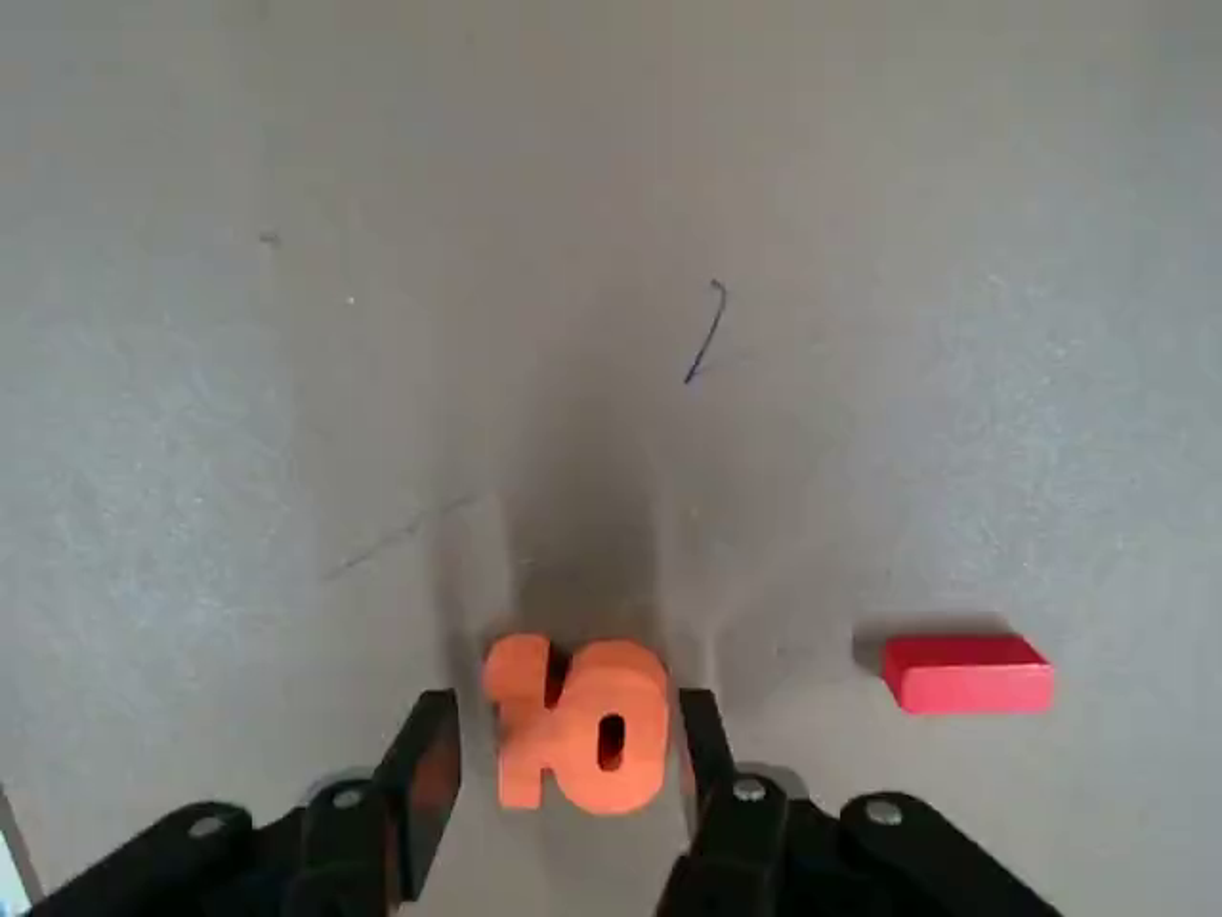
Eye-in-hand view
**What's the distance to the red block from the camera position?
A. 0.325 meters
B. 0.155 meters**
B

**How much jaw opening does the red block require, in metres?**
0.016 meters

**What size is the red block along its longest edge?
A. 0.049 meters
B. 0.034 meters**
B

